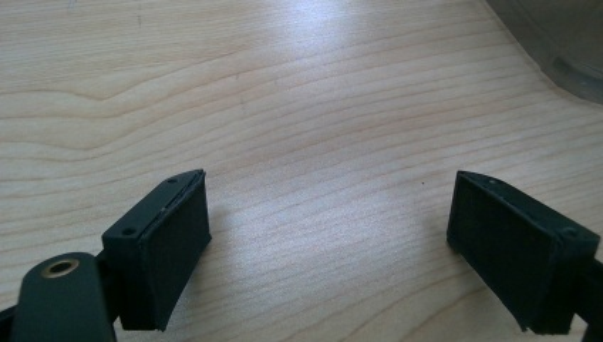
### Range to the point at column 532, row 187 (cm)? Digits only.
11.0

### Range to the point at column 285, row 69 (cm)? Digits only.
13.7

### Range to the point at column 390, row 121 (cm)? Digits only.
12.4

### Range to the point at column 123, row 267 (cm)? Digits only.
6.1

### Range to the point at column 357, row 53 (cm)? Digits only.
14.2

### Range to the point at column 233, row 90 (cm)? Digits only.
13.1

